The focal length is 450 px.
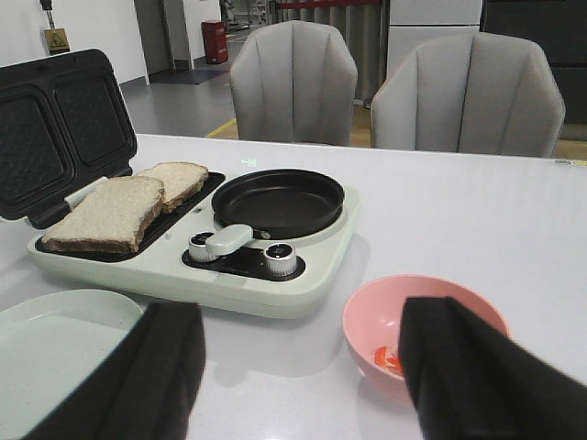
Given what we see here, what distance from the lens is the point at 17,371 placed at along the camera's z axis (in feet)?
1.378

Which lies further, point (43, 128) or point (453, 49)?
point (453, 49)

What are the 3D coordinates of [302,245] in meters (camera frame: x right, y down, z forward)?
(0.012, 0.039, 0.488)

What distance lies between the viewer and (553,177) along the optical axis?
29.76 inches

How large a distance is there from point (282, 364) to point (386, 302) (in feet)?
0.368

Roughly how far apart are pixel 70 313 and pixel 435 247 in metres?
0.437

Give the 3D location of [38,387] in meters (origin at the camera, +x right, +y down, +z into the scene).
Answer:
(-0.222, 0.157, 0.402)

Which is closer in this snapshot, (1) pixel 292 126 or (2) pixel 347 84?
(2) pixel 347 84

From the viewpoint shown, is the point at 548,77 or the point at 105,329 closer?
the point at 105,329

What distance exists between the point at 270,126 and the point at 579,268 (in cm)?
143.5

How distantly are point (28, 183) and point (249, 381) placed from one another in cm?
36.0

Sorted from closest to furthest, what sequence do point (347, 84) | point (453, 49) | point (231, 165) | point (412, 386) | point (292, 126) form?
point (412, 386) < point (231, 165) < point (453, 49) < point (347, 84) < point (292, 126)

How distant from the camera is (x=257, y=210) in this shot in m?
0.578

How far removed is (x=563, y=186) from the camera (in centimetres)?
72.3

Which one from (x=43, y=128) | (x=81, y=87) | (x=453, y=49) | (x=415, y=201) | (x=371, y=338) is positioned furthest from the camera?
(x=453, y=49)

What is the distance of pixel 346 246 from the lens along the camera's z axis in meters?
0.516

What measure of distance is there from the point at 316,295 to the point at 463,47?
1076 millimetres

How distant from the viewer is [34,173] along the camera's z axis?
55.0cm

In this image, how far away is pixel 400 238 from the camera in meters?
0.607

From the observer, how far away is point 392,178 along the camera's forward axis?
0.782 m

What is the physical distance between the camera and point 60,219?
22.66 inches

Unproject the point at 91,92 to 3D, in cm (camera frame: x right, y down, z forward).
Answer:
(-27.7, -16.3, 63.2)

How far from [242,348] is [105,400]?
0.380 meters
